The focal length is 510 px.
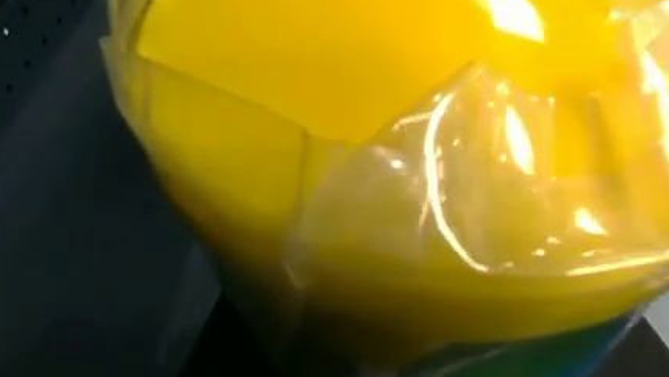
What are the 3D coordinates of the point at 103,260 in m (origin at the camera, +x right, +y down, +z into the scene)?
(-0.121, 0.038, 0.282)

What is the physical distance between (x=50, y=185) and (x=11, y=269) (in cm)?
5.7

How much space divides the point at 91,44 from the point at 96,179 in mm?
141

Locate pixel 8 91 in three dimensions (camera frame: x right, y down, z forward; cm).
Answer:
(-21.7, -6.5, 36.2)

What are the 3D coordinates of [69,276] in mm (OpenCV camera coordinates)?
(-136, 46, 277)

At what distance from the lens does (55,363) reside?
0.827ft

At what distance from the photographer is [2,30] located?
0.361 metres

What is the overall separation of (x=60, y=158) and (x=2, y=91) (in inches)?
2.91

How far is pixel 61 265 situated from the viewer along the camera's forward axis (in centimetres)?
28.1

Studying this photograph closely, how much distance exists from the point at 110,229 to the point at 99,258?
0.019 meters

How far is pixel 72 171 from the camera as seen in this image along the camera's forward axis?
32.3 centimetres

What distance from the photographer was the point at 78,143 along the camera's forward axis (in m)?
0.338

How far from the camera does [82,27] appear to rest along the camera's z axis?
0.422 metres

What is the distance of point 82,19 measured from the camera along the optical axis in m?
0.430

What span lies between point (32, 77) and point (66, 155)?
9.0 centimetres

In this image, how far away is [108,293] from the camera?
27.1 cm

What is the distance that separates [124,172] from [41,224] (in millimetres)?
52

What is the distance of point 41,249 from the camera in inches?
11.36
